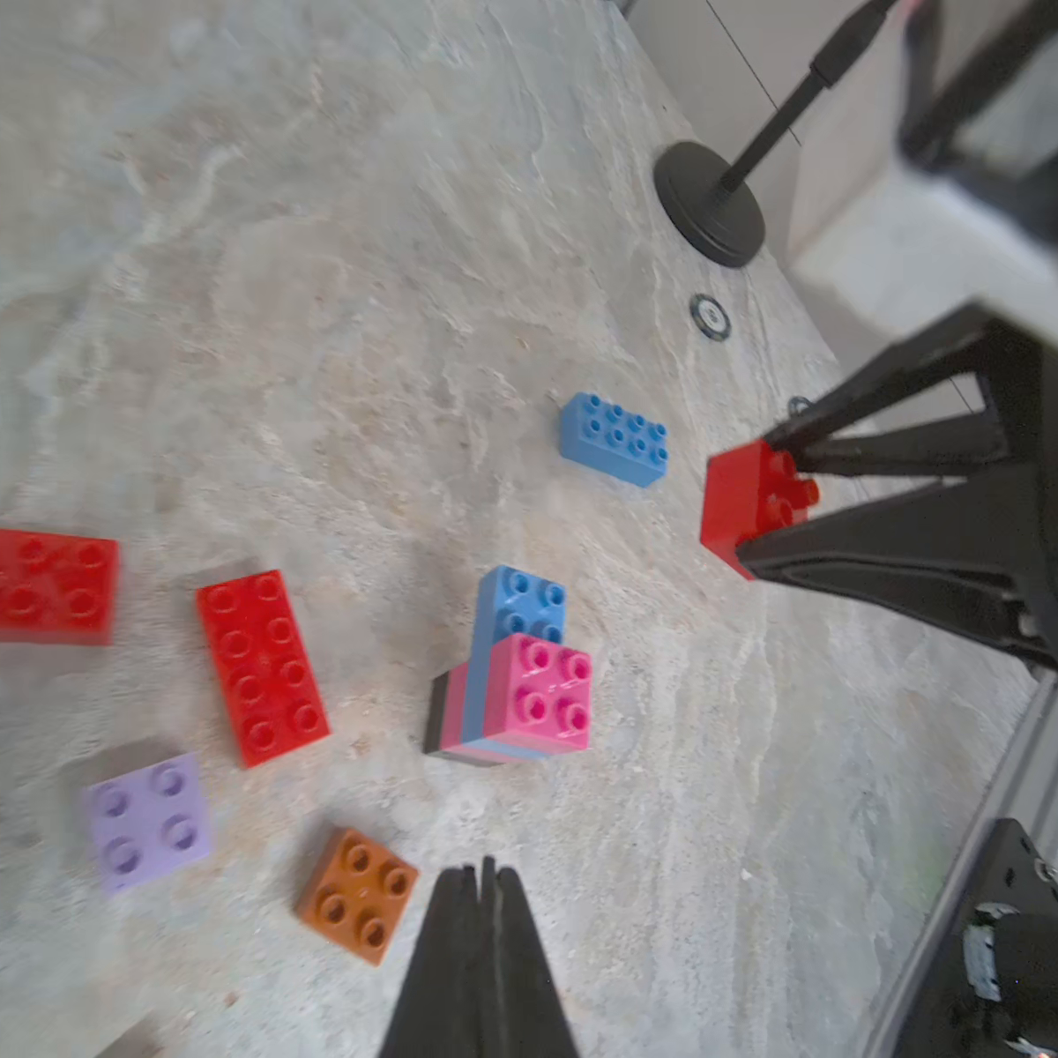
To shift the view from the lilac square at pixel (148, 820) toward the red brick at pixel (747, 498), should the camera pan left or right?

Right.

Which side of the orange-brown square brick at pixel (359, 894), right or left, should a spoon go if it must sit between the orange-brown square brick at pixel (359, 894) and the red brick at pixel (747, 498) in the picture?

Right.

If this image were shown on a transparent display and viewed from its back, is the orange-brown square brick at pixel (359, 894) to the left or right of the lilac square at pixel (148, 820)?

Left.

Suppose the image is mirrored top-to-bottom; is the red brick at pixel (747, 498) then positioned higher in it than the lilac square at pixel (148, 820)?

No.

